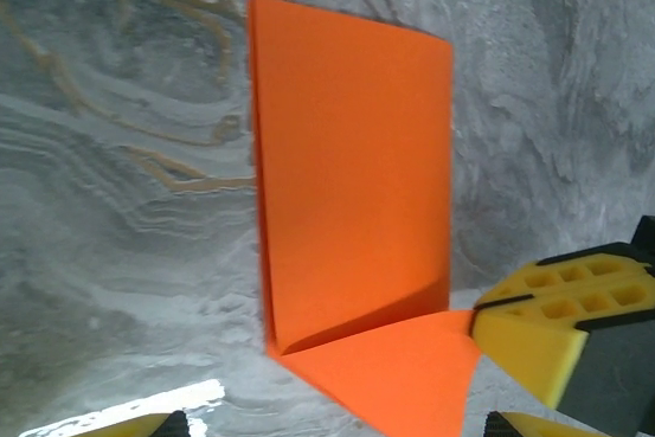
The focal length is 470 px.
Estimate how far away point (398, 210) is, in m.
0.17
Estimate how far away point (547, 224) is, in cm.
27.9
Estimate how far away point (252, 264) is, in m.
0.13
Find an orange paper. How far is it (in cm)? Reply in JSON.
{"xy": [352, 91], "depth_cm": 14.7}
